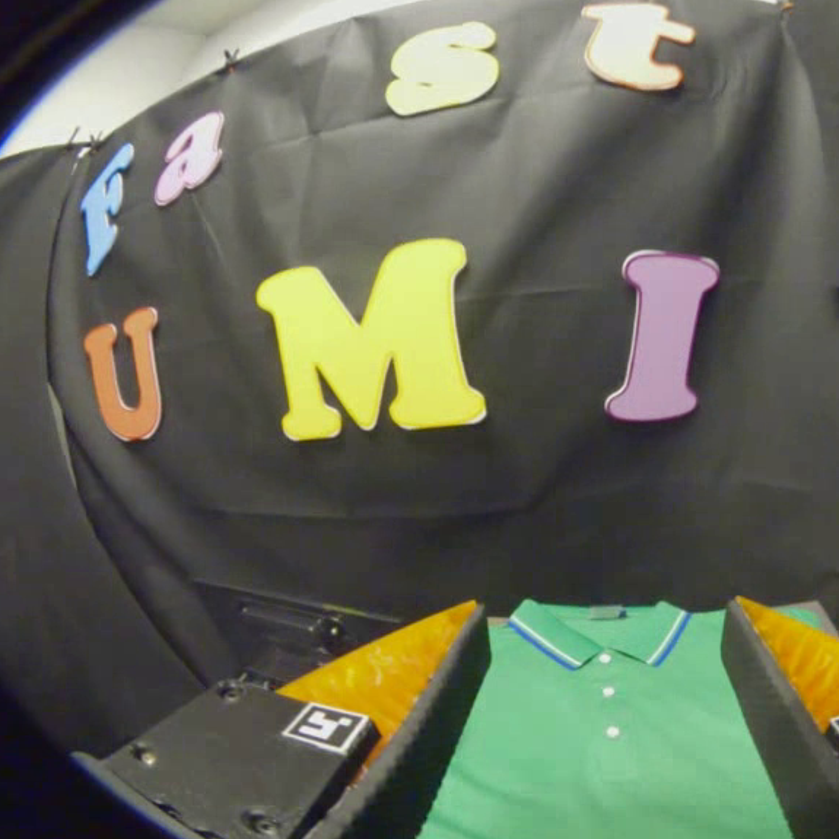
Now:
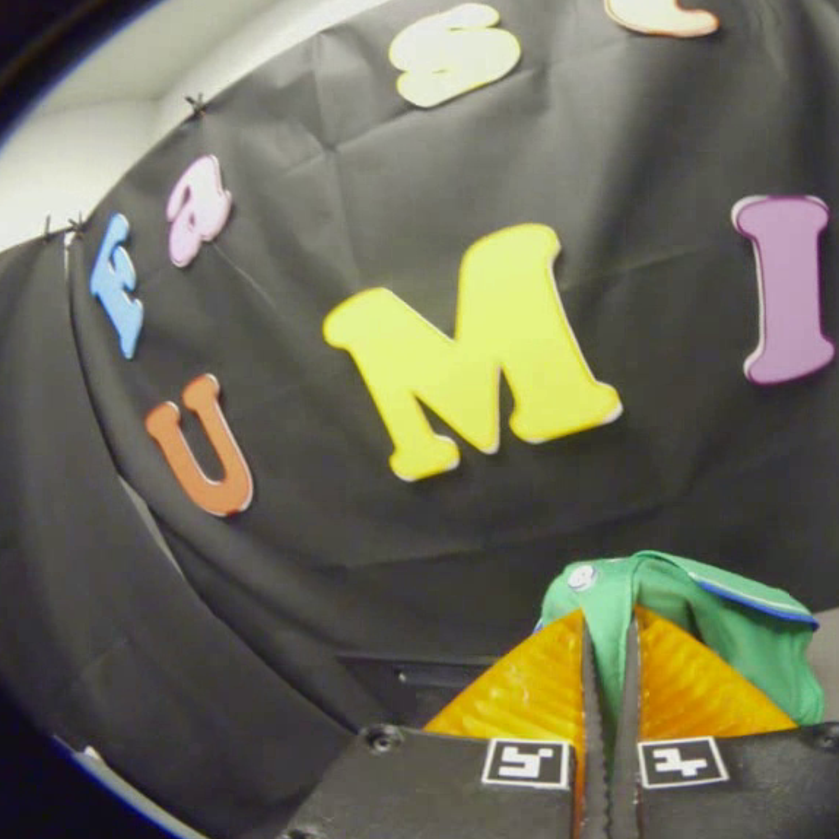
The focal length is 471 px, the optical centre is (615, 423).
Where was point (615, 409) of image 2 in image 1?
[479, 414]
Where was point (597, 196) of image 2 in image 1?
[513, 224]
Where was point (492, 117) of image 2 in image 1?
[451, 136]
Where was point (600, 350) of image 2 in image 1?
[479, 361]
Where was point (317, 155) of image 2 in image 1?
[301, 137]
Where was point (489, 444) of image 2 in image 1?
[368, 423]
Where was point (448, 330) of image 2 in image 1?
[357, 316]
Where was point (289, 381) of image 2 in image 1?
[217, 330]
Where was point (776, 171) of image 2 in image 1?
[681, 229]
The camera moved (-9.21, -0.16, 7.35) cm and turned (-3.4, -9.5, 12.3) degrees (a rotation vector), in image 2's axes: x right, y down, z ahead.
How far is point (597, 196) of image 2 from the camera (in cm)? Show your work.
In image 1: (513, 224)
Lens distortion: too large to triangulate
Depth ≈ 52.1 cm
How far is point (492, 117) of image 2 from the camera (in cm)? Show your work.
In image 1: (451, 136)
Lens distortion: too large to triangulate
Depth ≈ 47.9 cm
